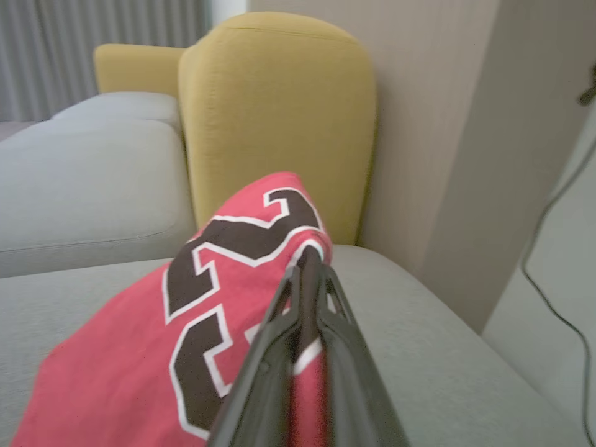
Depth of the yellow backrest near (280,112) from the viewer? 461 mm
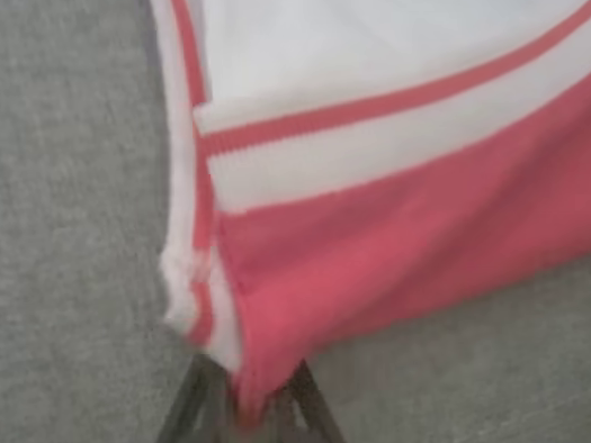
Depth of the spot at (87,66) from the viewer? 113 mm
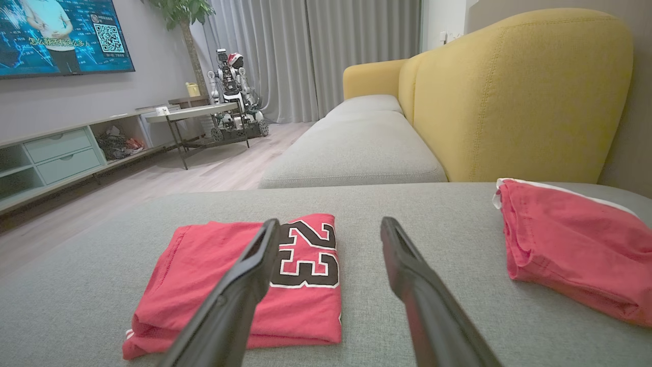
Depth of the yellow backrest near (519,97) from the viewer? 499 mm
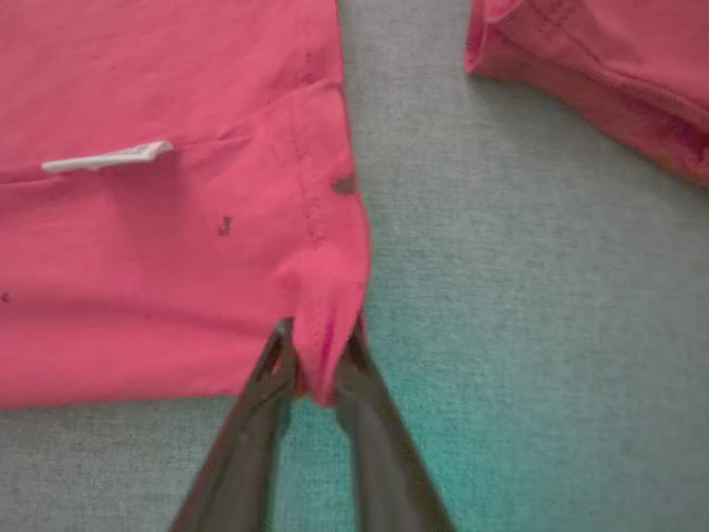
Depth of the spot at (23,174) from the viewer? 118 mm
